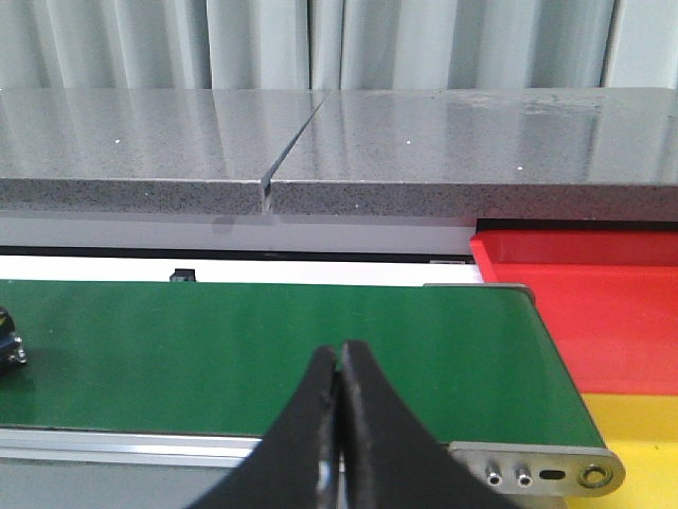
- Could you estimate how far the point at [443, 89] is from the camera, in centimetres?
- Approximately 108.0 centimetres.
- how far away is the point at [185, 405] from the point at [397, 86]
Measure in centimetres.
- Roughly 96.7 centimetres in a straight line.
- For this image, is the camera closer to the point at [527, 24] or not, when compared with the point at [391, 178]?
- No.
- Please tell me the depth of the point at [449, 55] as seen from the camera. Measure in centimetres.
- The depth is 106.6 centimetres.
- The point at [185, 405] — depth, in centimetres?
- The point at [185, 405] sits about 28.1 centimetres away.
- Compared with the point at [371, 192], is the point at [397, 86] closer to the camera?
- No.
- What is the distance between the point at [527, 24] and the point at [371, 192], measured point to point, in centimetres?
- About 71.6 centimetres, straight-line.
